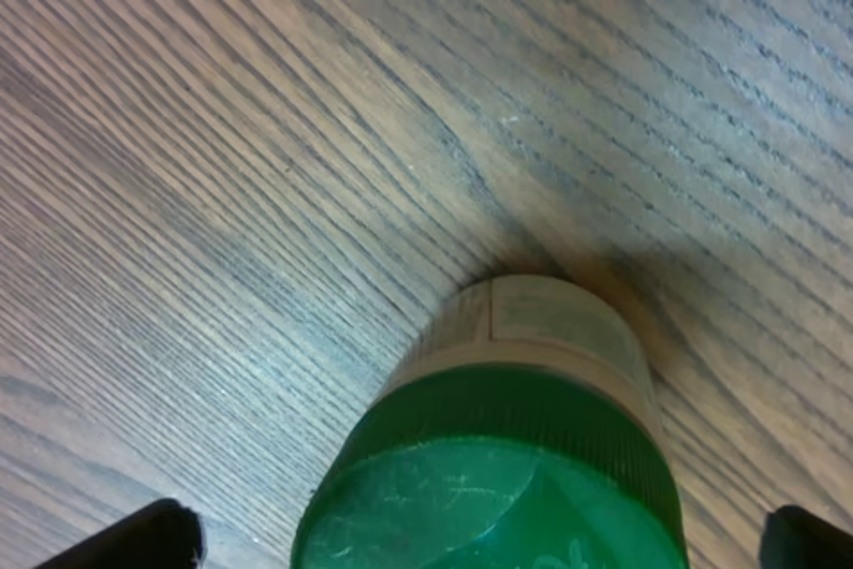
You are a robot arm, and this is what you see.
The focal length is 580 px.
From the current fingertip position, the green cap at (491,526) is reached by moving 0.0 centimetres to the right, 1.0 centimetres up and 0.9 centimetres back.
